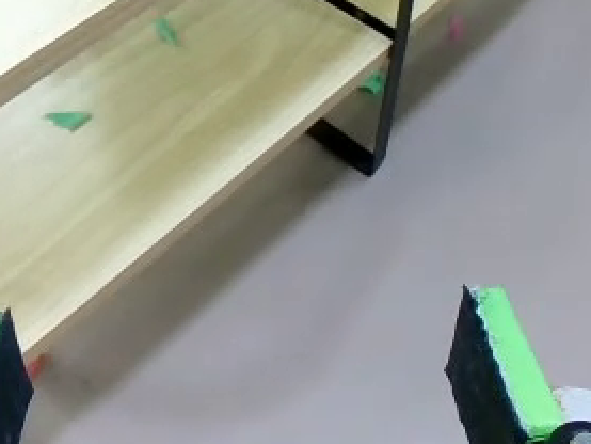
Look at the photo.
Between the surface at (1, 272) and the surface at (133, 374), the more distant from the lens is the surface at (133, 374).
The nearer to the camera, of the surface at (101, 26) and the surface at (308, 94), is the surface at (101, 26).
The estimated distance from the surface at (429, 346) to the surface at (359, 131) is 22 centimetres.
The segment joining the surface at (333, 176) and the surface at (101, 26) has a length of 40 centimetres.
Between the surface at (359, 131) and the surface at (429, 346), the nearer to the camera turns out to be the surface at (429, 346).
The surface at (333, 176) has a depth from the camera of 67 centimetres.
